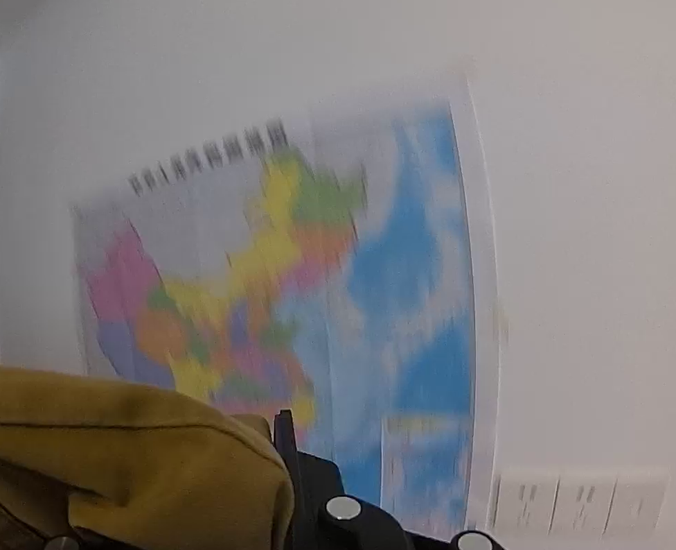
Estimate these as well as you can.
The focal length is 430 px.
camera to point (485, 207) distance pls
51.5 cm.
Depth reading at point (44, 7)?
101.6 cm.
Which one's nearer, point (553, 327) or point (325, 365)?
Point (553, 327).
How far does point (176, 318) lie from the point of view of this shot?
76.4 cm.
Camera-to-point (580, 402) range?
47.0 cm.
